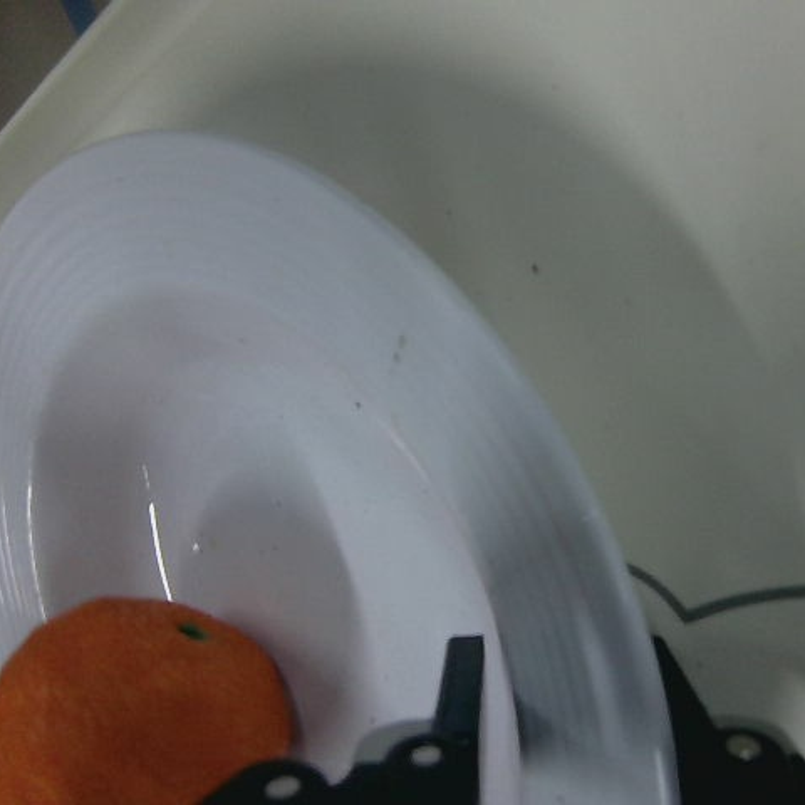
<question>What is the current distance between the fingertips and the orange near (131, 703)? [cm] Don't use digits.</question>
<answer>nine centimetres</answer>
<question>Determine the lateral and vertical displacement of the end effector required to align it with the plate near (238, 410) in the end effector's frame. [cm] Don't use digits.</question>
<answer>left eight centimetres, up five centimetres</answer>
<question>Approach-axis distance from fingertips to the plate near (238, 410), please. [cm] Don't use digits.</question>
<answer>four centimetres</answer>
